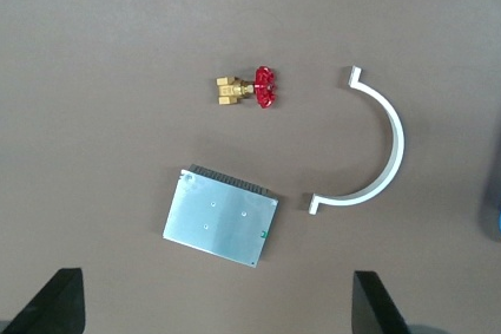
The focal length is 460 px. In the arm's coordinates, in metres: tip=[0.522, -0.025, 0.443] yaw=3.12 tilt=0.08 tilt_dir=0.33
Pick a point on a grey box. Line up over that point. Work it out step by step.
Grey box: at (221, 213)
Where the gripper would land: (263, 130)
Error right in the picture ≈ -0.057 m
Error up in the picture ≈ -0.102 m
Picture right, in the arm's axes = (cos(yaw), sin(yaw)) = (cos(3.12), sin(3.12)) = (-1.000, 0.022)
Picture up, in the arm's axes = (-sin(yaw), cos(yaw)) = (-0.022, -1.000)
Move = error right × picture right + error up × picture up = -0.057 × (-1.000, 0.022) + (-0.102) × (-0.022, -1.000) = (0.059, 0.101) m
Goal = tip + move = (0.522, -0.025) + (0.059, 0.101) = (0.581, 0.076) m
Distance to move = √(0.059² + 0.101²) = 0.117 m
Lined up before moving (within 0.02 m)? 0.117 ≥ 0.02, so no
